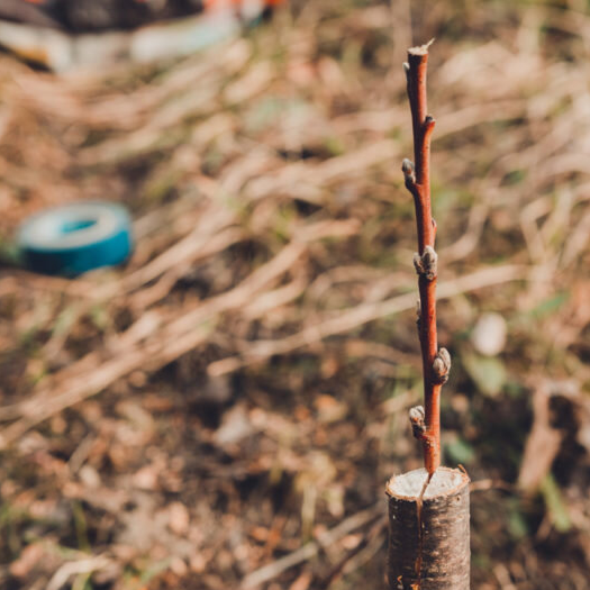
Q1. Which one's further back, the roll of teal tape @ <75, 238> or the thin red twig @ <424, 257>?
A1. roll of teal tape

Q2. Which object, pixel <580, 115> or pixel <91, 81>, has more distance to the camera?
A2. pixel <91, 81>

Q3. Pixel <241, 444> or pixel <99, 328>: which one is nearer the camera?
A3. pixel <241, 444>

Q4. How far would I have to move to get from the thin red twig @ <424, 257> to the roll of teal tape @ <75, 238> in a straight line? Give it in centimetres. Just the number.
A4. 33.3

